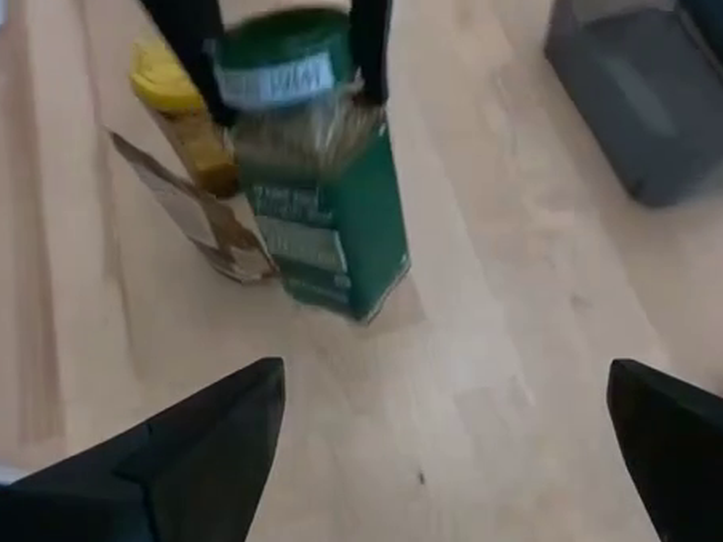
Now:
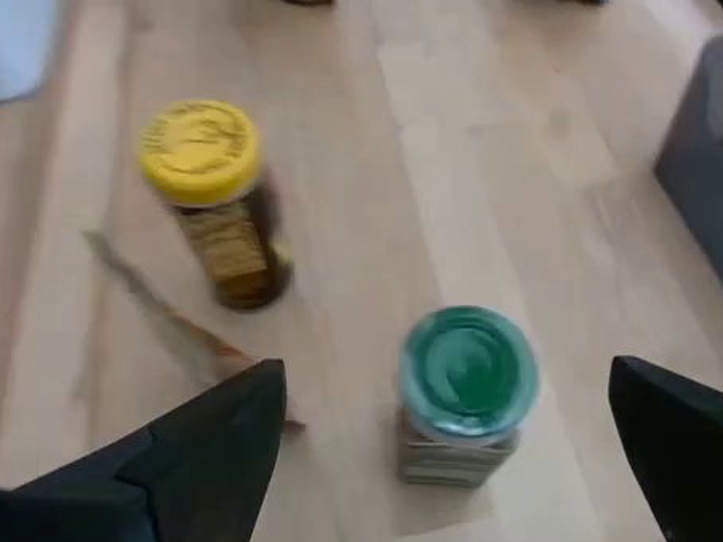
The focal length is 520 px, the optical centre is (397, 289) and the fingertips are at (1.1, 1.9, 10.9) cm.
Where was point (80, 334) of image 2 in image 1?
[98, 232]
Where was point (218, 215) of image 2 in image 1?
[193, 117]
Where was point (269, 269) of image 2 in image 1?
[236, 161]
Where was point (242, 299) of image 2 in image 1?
[221, 190]
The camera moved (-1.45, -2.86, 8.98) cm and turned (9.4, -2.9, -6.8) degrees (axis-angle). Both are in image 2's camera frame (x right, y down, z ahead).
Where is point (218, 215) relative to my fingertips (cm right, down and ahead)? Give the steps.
Match in image 1: (193, 117)
Lens distortion: small
With the camera's turn undone = (193, 117) rotated by (-9.4, 2.9, 6.8) degrees = (246, 190)
Shift in x = 246 - 218 = 28 px
Pixels from centre = 246 - 397 = -151 px
Depth = (focal length * move right - pixels from centre * move ahead) / shift = (520 * (-1.45) - (-151) * 8.98) / 28 = (-754 - (-1355.98)) / 28 = 601.98 / 28 = 21.5 cm
Right of the camera = (x - centre x) * depth / focal length = (218 - 397) * 21.5 / 520 = -7.4 cm
Down from the camera = (y - centre y) * depth / focal length = (215 - 289) * 21.5 / 520 = -3.1 cm
From the fingertips = (right, down, depth) - fingertips = (-7.4, -3.1, 21.5) - (1.1, 1.9, 10.9) = (-8.5, -5.0, 10.6) cm
Between the fingers? no
